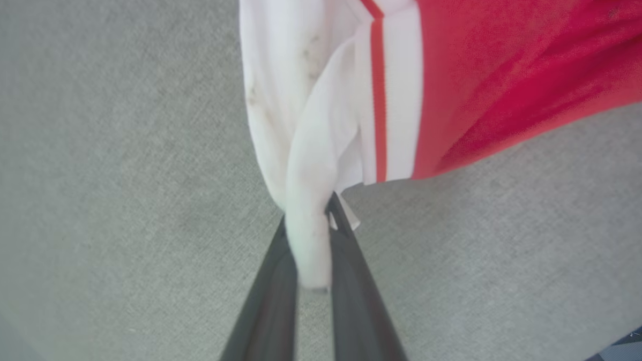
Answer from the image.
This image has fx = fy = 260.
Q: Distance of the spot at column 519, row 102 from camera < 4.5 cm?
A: no
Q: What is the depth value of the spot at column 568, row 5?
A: 8.8 cm
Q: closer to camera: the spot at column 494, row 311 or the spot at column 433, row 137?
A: the spot at column 433, row 137
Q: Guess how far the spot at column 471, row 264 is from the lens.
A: 12.8 cm
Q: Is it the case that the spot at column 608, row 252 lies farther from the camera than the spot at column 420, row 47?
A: yes
